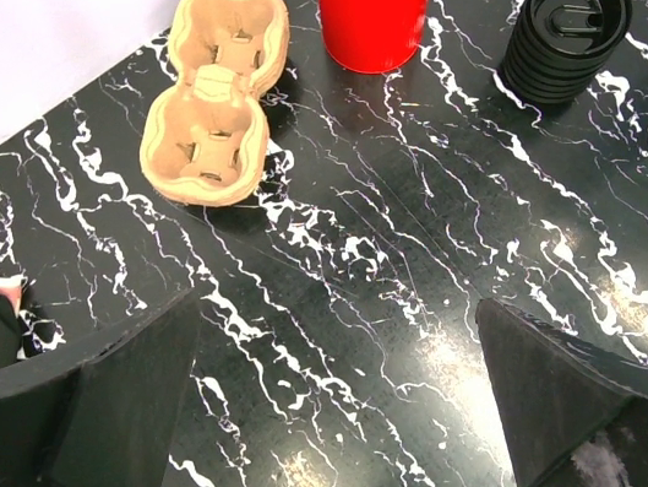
range to the point at 581,82: 43 cm
the point at 354,304 distance to camera: 45 cm
the point at 90,49 distance from lens: 49 cm
distance camera to the point at 235,318: 45 cm
larger camera distance the point at 393,4 or the point at 157,375: The point at 393,4
the point at 533,26 depth estimate: 40 cm
